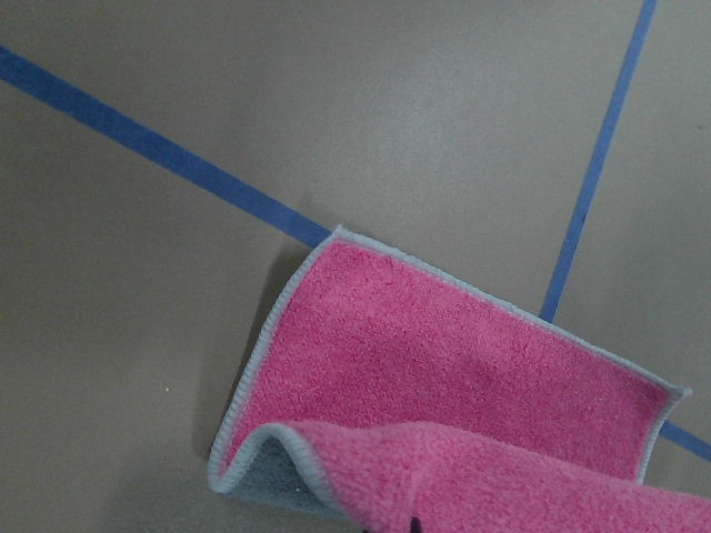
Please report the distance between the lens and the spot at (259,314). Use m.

The camera is 0.208 m from the spot at (259,314).

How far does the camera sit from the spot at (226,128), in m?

Roughly 0.202 m from the viewpoint.

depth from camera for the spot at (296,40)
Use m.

It's 0.215 m away.

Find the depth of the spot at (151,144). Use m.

Approximately 0.191 m.

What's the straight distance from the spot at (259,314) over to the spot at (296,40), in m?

Straight line: 0.115 m.

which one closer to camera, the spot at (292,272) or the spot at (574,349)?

The nearer one is the spot at (292,272).

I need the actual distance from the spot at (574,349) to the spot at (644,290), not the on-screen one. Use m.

Approximately 0.069 m.

